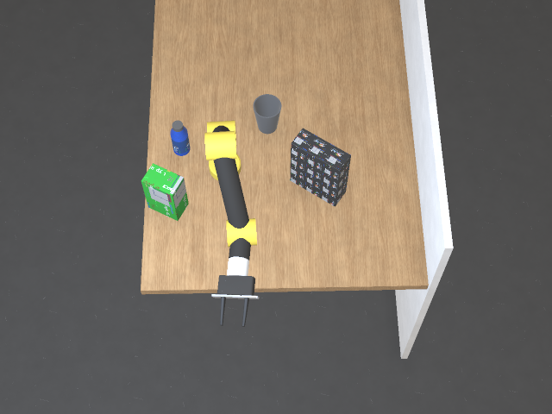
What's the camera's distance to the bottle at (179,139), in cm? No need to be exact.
254 cm
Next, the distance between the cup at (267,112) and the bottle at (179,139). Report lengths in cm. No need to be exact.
28 cm
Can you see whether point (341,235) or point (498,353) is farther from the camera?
point (498,353)
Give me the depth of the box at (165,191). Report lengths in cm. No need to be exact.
240 cm
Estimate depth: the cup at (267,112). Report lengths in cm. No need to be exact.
266 cm
